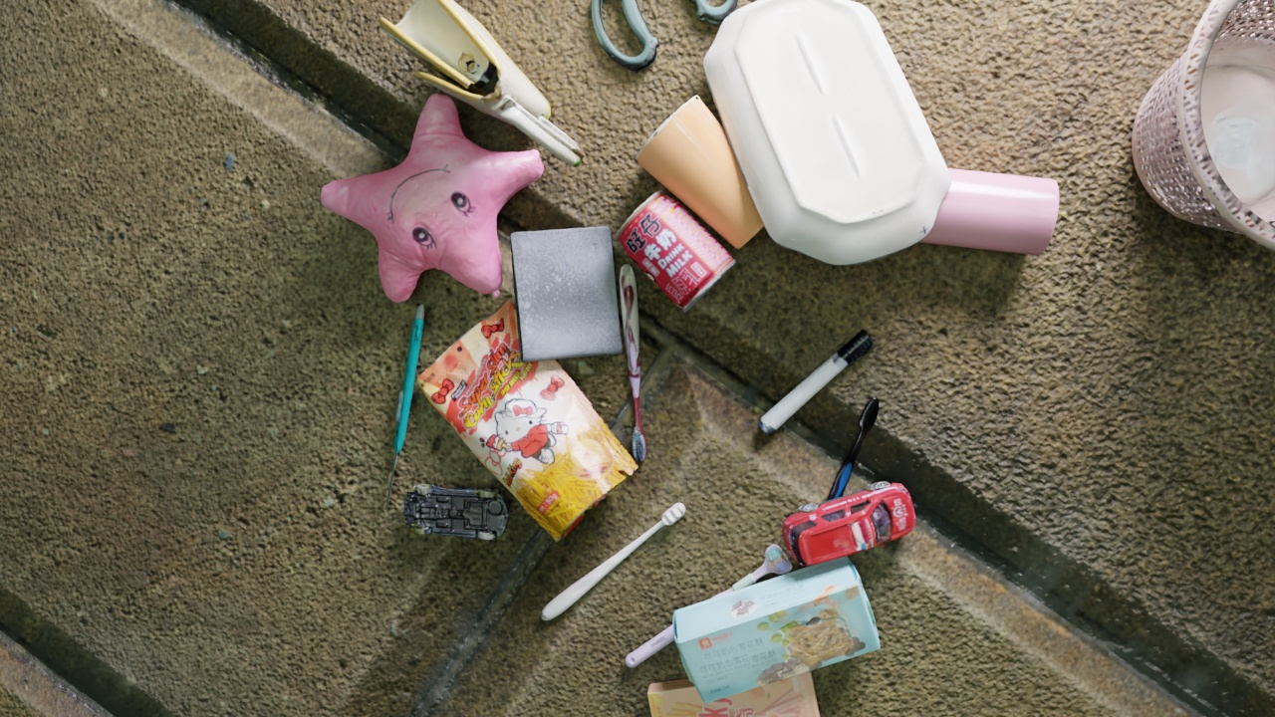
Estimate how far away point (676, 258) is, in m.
0.78
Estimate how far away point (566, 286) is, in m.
0.83
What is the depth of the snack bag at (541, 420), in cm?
85.8
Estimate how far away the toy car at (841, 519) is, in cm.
82.2
